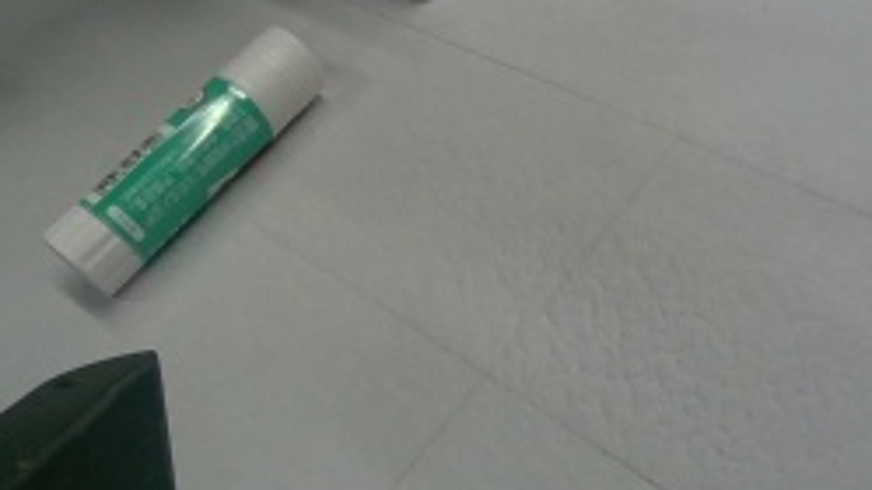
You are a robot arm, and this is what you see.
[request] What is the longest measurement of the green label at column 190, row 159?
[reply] Around 5.5 cm
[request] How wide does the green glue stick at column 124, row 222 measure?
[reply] Around 2.5 cm
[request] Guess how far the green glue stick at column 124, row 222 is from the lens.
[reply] Around 21.5 cm
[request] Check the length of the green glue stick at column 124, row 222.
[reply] Around 9.5 cm
